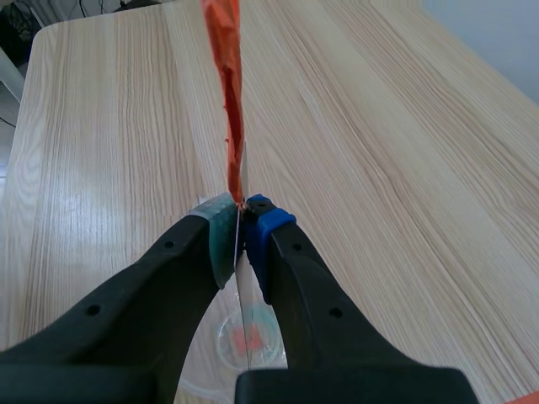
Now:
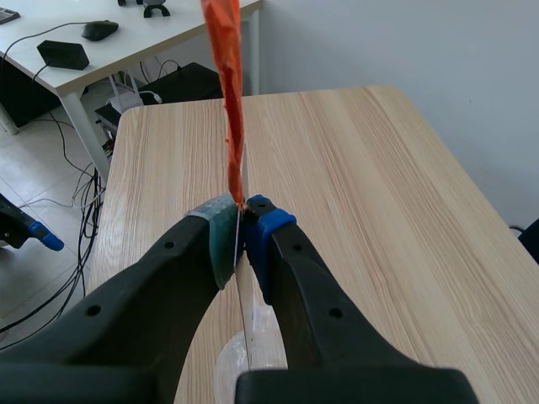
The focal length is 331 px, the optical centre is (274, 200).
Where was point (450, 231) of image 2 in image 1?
[461, 113]
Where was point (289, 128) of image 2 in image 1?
[248, 26]
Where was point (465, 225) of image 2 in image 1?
[477, 104]
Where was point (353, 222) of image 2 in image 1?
[338, 117]
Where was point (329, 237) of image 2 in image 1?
[310, 137]
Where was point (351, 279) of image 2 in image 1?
[343, 180]
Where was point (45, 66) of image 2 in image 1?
out of view
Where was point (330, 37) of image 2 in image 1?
out of view
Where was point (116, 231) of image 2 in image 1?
[32, 164]
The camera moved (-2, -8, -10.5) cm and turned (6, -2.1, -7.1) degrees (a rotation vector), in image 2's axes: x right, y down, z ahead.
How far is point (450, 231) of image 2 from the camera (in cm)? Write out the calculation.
Same point in image 1: (461, 113)
Lens distortion: small
With the camera's turn undone = (461, 113) rotated by (-6, 2.1, 7.1) degrees = (481, 172)
Parallax in y = 172 - 231 = -59 px
Pixels from centre = 172 - 200 = -28 px
Depth = (focal length × move down - pixels from centre × move ahead) / parallax = (331 × (-8) - (-28) × (-10.5)) / (-59) = (-2648 - 294) / (-59) = -2942 / (-59) = 49.9 cm
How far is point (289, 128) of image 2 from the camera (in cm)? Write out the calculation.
Same point in image 1: (248, 26)
Lens distortion: small
With the camera's turn undone = (248, 26) rotated by (-6, 2.1, 7.1) degrees = (280, 67)
Parallax in y = 67 - 128 = -61 px
Pixels from centre = 67 - 200 = -133 px
Depth = (focal length × move down - pixels from centre × move ahead) / parallax = (331 × (-8) - (-133) × (-10.5)) / (-61) = (-2648 - 1396.5) / (-61) = -4044.5 / (-61) = 66.3 cm
